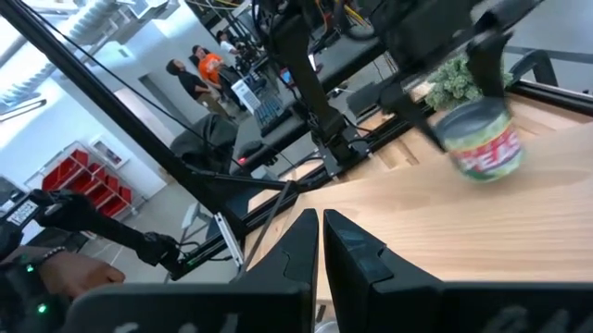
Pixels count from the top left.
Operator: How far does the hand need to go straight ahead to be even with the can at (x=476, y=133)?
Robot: roughly 16.8 cm
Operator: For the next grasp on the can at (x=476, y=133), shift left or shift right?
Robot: right
